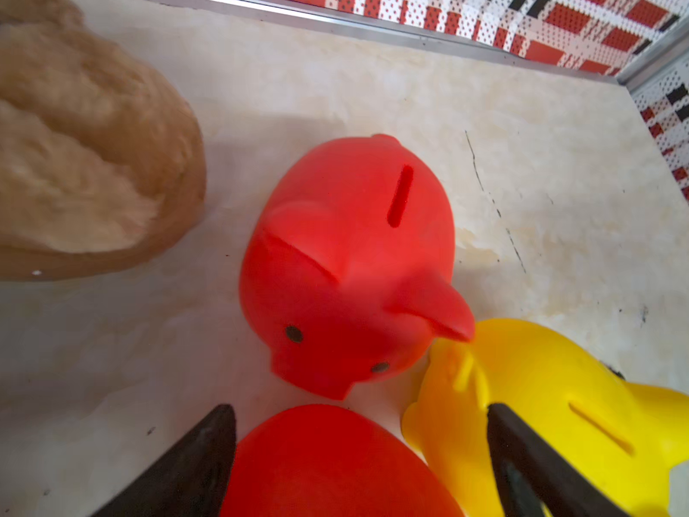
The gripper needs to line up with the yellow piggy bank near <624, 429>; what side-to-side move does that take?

Centering the tool tip on the yellow piggy bank near <624, 429> calls for a sideways translation of 111 mm right.

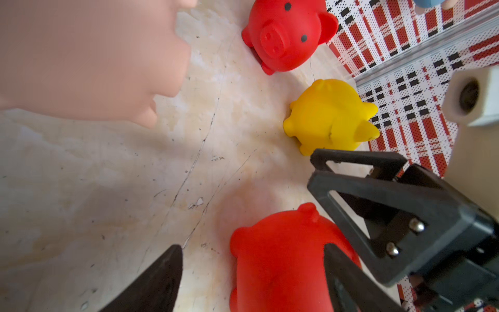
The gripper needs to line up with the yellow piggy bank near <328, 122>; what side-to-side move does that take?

Centering the tool tip on the yellow piggy bank near <328, 122> calls for a sideways translation of 102 mm right.

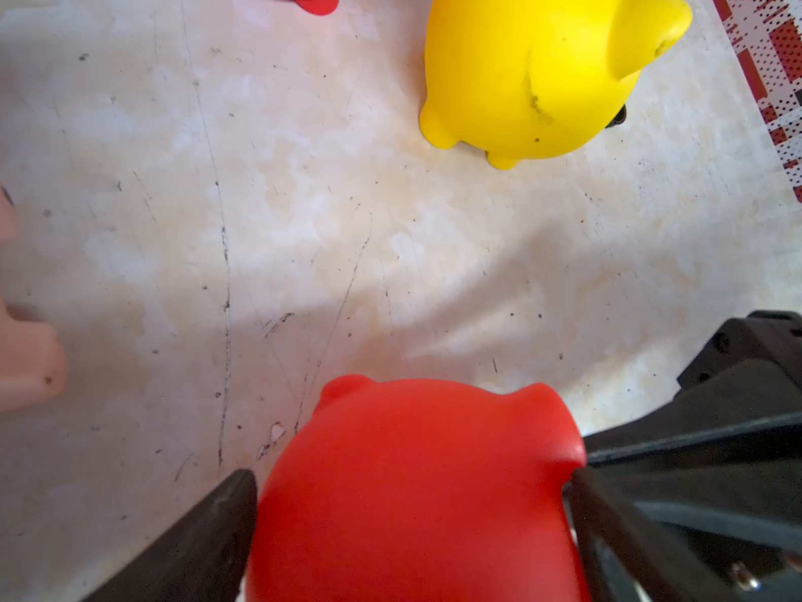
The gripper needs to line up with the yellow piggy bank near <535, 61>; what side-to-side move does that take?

Centering the tool tip on the yellow piggy bank near <535, 61> calls for a sideways translation of 55 mm right.

